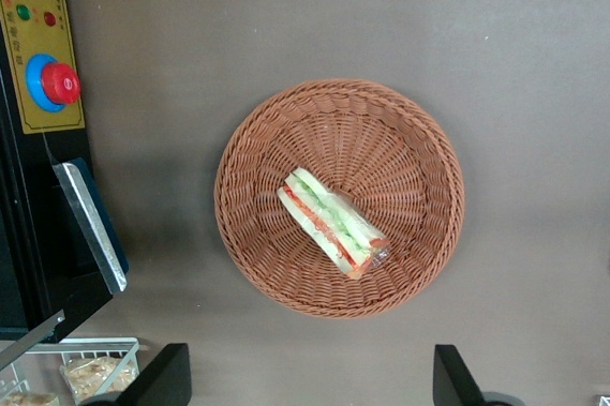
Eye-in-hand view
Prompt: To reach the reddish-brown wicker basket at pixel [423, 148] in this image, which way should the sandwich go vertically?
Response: up

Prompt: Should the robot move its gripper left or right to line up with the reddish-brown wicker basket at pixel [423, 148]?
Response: right

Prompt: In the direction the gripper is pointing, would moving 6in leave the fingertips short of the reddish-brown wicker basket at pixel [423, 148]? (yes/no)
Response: Yes

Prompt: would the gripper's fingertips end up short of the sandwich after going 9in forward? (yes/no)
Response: Yes

